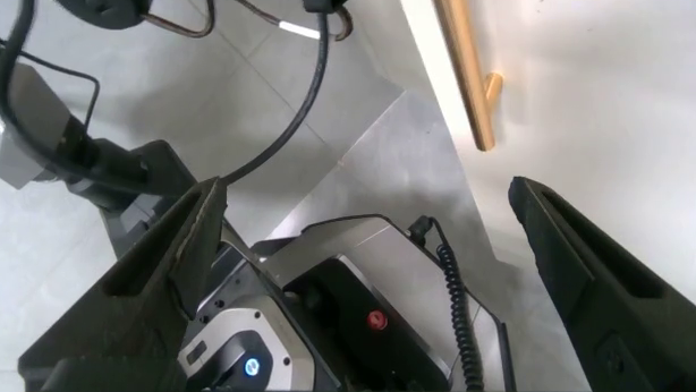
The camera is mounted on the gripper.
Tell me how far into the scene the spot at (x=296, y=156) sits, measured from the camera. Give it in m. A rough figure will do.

Estimated at 0.89 meters.

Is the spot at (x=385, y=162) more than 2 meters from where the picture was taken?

no

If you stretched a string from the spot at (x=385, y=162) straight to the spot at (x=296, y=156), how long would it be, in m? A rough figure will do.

I get 0.22 meters.

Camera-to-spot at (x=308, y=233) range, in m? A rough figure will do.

I'd say 0.92 meters.

